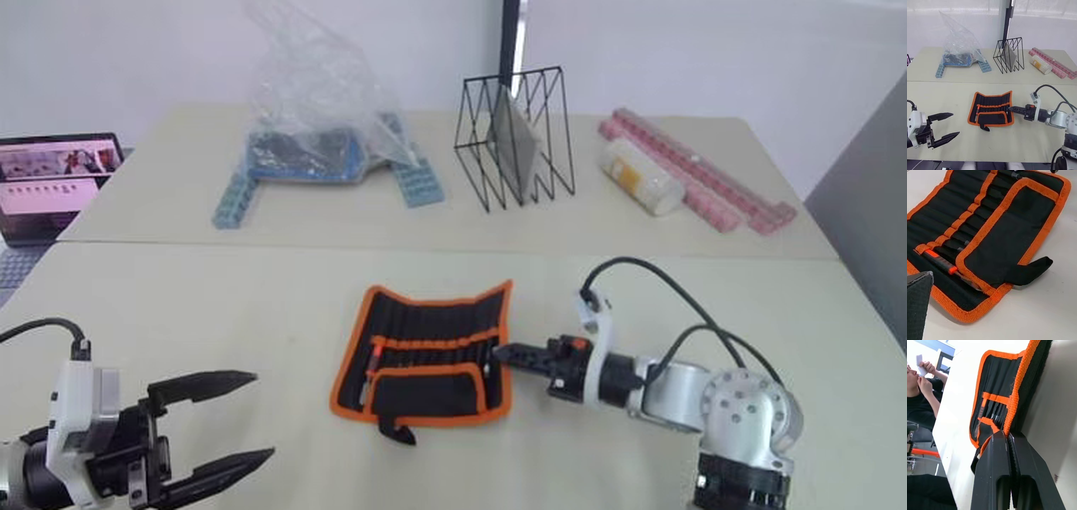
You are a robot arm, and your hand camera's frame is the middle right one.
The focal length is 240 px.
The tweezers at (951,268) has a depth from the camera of 0.222 metres.
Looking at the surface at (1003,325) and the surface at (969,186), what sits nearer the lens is the surface at (1003,325).
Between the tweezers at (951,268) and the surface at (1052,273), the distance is 0.100 metres.
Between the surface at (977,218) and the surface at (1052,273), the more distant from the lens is the surface at (977,218).
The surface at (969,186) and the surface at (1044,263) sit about 0.142 metres from each other.
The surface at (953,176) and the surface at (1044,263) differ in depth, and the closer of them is the surface at (1044,263).
